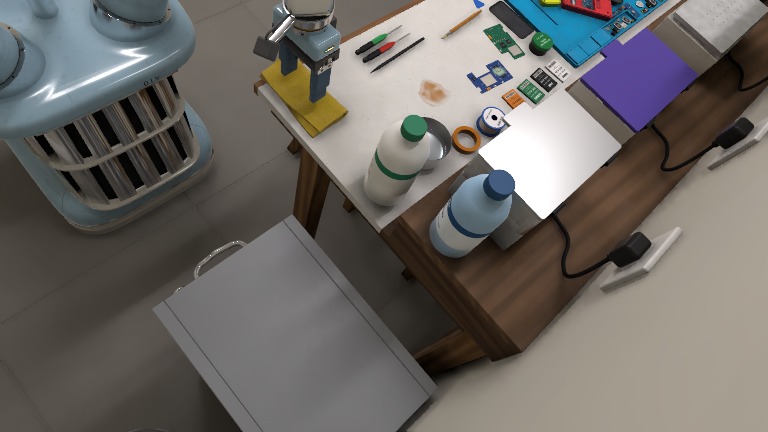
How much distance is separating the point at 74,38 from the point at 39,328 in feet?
2.455

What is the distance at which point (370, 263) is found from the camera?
1.568 meters

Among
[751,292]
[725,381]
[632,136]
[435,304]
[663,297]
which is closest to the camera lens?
[725,381]

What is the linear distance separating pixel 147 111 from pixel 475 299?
955mm

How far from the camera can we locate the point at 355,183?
803 millimetres

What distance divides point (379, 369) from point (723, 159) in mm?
615

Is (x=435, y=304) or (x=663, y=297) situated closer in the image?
(x=663, y=297)

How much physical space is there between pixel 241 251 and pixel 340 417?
32.1cm

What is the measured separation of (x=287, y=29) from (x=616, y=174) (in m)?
0.571

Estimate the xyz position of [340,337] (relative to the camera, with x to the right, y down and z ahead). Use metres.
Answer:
(-0.073, 0.205, 0.838)

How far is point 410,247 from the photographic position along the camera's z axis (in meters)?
0.740

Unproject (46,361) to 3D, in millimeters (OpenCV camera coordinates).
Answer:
(-860, 371, 1266)

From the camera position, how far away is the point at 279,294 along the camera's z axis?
844 millimetres

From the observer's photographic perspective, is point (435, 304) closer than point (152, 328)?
No

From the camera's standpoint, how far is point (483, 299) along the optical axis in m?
0.684

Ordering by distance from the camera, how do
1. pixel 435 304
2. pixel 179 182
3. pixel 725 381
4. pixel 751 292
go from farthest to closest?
pixel 435 304
pixel 179 182
pixel 751 292
pixel 725 381

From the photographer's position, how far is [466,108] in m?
0.918

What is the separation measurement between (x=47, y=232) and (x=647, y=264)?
149.3cm

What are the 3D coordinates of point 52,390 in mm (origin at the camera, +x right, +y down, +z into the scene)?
(-830, 437, 1244)

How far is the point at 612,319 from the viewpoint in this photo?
1.679 feet

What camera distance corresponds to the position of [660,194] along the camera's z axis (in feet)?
2.730

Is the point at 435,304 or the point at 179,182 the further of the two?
the point at 435,304

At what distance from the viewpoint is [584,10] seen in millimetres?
1083
